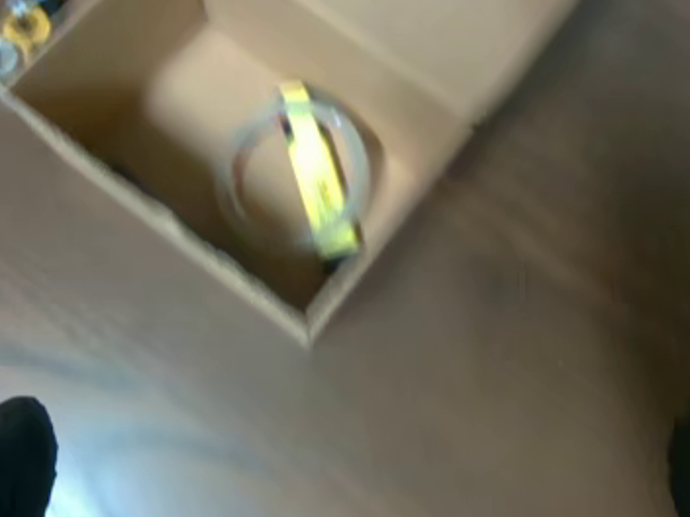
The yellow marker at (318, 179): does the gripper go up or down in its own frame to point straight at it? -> Down
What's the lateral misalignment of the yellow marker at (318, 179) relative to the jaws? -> Left by 25 millimetres
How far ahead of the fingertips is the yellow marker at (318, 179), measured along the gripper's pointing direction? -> 296 millimetres
